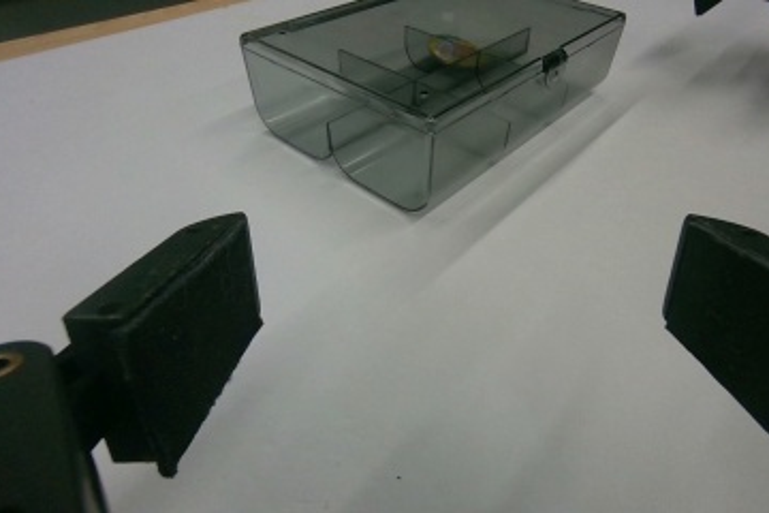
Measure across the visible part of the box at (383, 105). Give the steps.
Actual span: about 18.1 cm
Opposite edges: (257, 105), (573, 105)
Span in the image = 573 - 257 = 316 px
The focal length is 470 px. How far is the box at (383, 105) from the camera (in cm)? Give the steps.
Distance from the camera = focal length * actual span / span in the image = 470 * 18.1 / 316 = 26.9 cm
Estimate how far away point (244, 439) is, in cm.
13.4
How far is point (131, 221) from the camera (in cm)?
20.1
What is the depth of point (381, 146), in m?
0.196
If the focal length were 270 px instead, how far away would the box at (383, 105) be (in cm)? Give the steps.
Distance from the camera = focal length * actual span / span in the image = 270 * 18.1 / 316 = 15.5 cm
